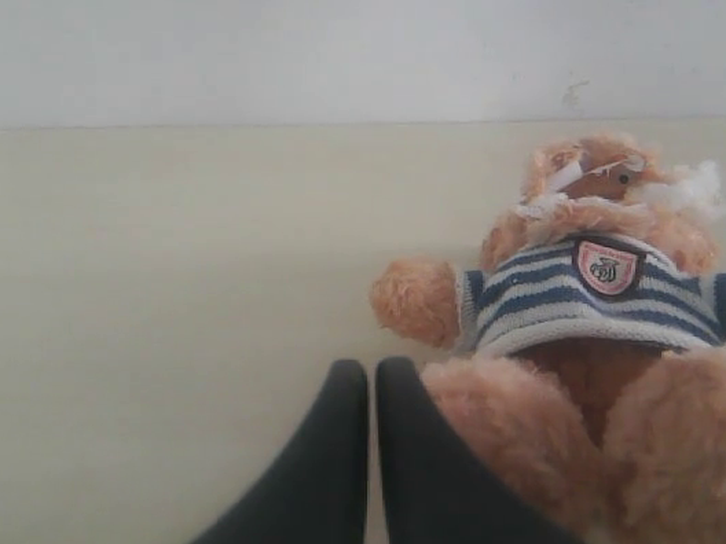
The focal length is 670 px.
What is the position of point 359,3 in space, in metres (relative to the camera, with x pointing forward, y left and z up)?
(0.597, 0.003, 0.242)

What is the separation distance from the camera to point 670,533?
0.199 m

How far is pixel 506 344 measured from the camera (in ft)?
0.972

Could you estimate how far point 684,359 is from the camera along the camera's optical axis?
0.205 metres

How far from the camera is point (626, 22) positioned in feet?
1.950

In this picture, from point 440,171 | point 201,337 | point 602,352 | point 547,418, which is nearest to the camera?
point 547,418

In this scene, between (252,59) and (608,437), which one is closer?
(608,437)

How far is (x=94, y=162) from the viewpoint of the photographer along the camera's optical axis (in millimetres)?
631

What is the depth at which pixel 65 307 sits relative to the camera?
0.453 m

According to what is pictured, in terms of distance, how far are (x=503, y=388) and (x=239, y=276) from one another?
281 mm

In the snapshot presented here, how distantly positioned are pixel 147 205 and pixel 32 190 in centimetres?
11.3

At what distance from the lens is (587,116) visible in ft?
2.137

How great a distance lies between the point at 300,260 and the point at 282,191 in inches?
4.16

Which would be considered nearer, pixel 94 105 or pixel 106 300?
pixel 106 300

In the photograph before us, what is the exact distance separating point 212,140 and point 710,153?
1.503 ft

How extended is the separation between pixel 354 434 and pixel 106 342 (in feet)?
1.201

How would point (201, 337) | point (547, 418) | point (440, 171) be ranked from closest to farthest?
point (547, 418), point (201, 337), point (440, 171)

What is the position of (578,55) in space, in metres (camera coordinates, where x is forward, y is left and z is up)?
(0.615, -0.199, 0.200)

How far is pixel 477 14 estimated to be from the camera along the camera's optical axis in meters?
0.597

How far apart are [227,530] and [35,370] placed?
0.382 m

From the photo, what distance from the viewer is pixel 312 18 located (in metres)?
0.608

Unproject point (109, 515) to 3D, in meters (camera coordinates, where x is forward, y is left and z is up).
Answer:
(0.322, 0.116, -0.111)

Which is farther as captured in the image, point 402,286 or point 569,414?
point 402,286
